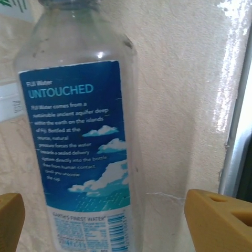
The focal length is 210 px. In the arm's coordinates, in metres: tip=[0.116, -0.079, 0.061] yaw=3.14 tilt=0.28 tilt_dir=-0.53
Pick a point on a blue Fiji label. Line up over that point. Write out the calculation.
Blue Fiji label: at (79, 136)
Going straight down, the gripper lands at: (102, 199)
Error right in the image ≈ -0.007 m
Error up in the image ≈ 0.033 m
Image right, in the arm's axes = (cos(yaw), sin(yaw)) = (cos(3.14), sin(3.14)) = (-1.000, 0.002)
Image up, in the arm's axes = (-sin(yaw), cos(yaw)) = (-0.002, -1.000)
Move = error right × image right + error up × image up = -0.007 × (-1.000, 0.002) + 0.033 × (-0.002, -1.000) = (0.007, -0.033) m
Target = tip + move = (0.116, -0.079) + (0.007, -0.033) = (0.123, -0.112) m
Length of the move = √(0.007² + (-0.033)²) = 0.034 m
Lined up already (within 0.02 m)? 0.034 ≥ 0.02, so no
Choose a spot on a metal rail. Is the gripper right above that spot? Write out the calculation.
Metal rail: at (245, 105)
Going straight down, the gripper lands at: (102, 199)
Error right in the image ≈ 0.071 m
Error up in the image ≈ 0.036 m
Image right, in the arm's axes = (cos(yaw), sin(yaw)) = (cos(3.14), sin(3.14)) = (-1.000, 0.002)
Image up, in the arm's axes = (-sin(yaw), cos(yaw)) = (-0.002, -1.000)
Move = error right × image right + error up × image up = 0.071 × (-1.000, 0.002) + 0.036 × (-0.002, -1.000) = (-0.071, -0.036) m
Target = tip + move = (0.116, -0.079) + (-0.071, -0.036) = (0.045, -0.115) m
Length of the move = √((-0.071)² + (-0.036)²) = 0.080 m
Lined up (within 0.02 m)? 0.080 ≥ 0.02, so no
